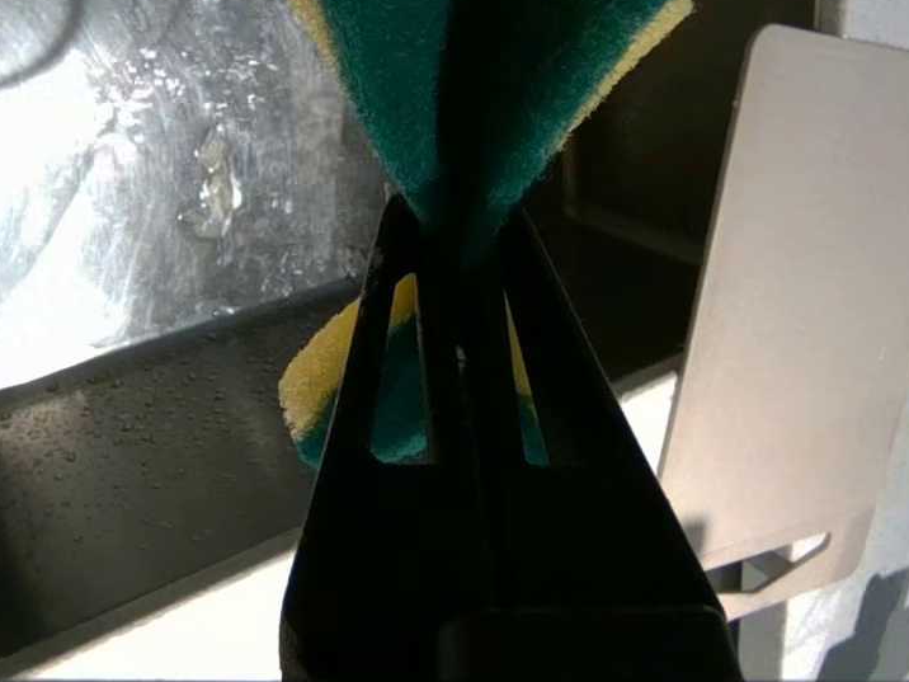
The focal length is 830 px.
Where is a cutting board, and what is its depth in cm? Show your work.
Location: (818, 286)
Opposite edges: (744, 617), (875, 45)
Apparent size = √((875 − 744)² + (617 − 45)²) = 587 px
Physical size ≈ 37.0 cm
Distance = focal length × physical size / apparent size = 830 × 37.0 / 587 = 52.3 cm
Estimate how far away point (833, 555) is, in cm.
58.5
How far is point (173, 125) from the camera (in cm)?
50.5
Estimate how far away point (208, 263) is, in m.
0.54
